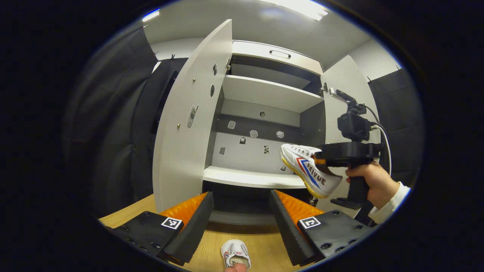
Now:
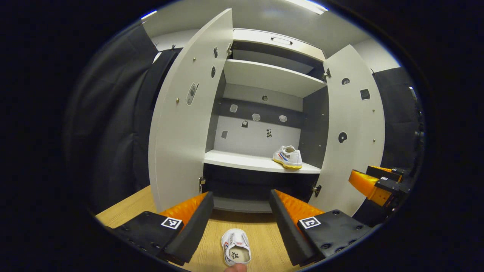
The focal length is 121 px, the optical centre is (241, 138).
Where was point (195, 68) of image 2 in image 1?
[195, 89]
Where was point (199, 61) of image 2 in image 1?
[199, 81]
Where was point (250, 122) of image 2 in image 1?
[247, 139]
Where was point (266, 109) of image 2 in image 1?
[263, 125]
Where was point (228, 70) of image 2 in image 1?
[227, 86]
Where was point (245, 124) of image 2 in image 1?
[243, 141]
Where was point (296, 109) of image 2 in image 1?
[293, 124]
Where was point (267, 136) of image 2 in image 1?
[264, 153]
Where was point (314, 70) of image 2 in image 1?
[311, 84]
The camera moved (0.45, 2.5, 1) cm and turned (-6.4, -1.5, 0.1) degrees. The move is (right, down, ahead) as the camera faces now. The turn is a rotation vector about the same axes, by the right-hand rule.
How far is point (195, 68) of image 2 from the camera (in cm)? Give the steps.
In image 1: (195, 89)
Lens distortion: too large to triangulate
Depth ≈ 19.4 cm
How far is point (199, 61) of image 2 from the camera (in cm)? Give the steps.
In image 1: (199, 81)
Lens distortion: too large to triangulate
Depth ≈ 19.8 cm
